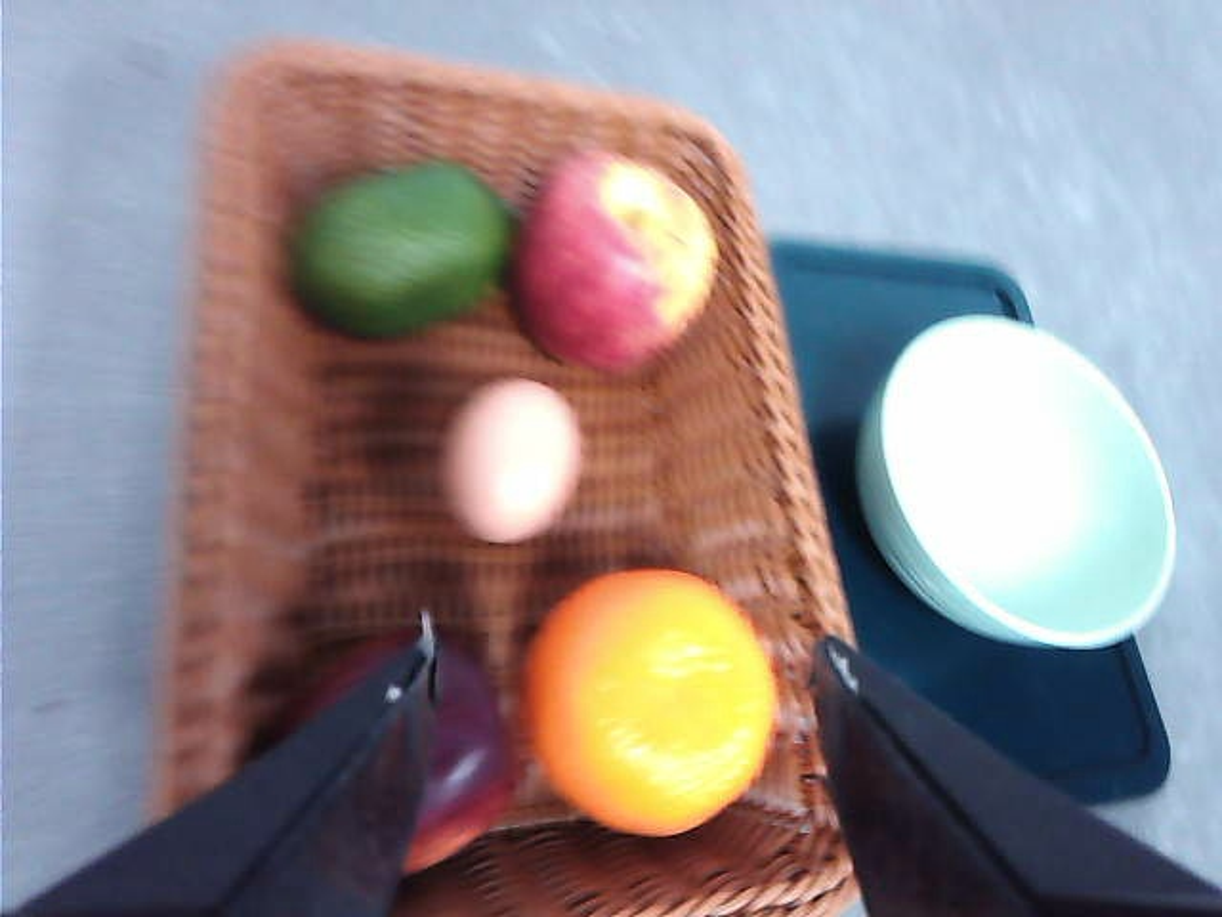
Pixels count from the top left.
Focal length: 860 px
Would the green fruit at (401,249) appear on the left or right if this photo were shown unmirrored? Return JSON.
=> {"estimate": "left"}
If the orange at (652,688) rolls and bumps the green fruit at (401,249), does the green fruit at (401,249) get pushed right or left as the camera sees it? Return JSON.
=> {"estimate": "left"}
